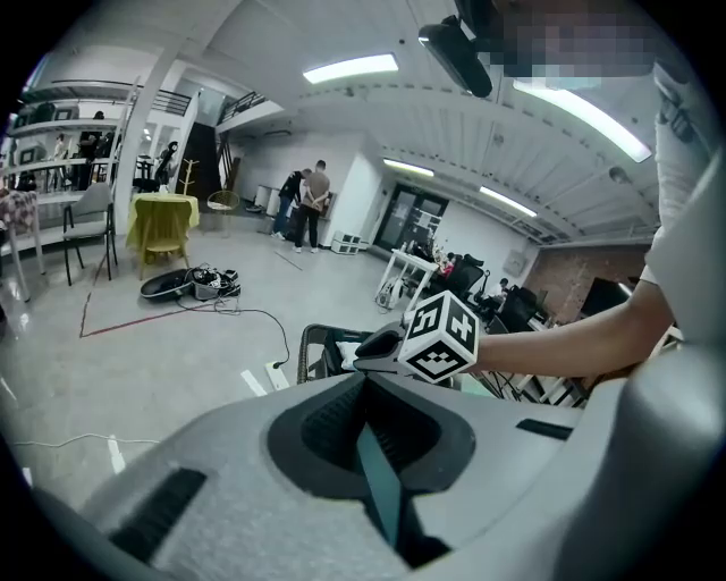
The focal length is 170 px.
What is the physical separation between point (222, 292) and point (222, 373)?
0.78 meters

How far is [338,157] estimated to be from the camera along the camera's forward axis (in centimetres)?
330.9

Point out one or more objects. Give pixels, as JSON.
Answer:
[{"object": "thin teal sheet", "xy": [379, 489]}]

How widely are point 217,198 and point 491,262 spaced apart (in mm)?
6399

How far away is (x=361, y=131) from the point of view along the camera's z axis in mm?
2992

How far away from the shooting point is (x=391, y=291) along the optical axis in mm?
2235

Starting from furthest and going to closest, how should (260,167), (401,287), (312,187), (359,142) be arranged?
(260,167) → (359,142) → (312,187) → (401,287)

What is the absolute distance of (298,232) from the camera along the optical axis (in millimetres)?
3041

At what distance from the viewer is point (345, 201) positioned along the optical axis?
3.69 m

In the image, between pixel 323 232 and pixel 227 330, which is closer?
pixel 227 330

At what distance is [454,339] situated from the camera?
0.525ft

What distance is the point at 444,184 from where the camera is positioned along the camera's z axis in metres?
3.59

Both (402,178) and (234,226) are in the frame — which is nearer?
(234,226)

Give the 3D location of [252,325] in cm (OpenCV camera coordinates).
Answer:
(-84.2, 27.0, 114.6)

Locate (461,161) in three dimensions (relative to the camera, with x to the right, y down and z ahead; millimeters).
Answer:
(1932, -2547, 2664)

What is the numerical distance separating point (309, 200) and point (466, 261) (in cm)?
291.2

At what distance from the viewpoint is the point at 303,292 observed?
188.7cm

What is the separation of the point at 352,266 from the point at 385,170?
306.7 cm
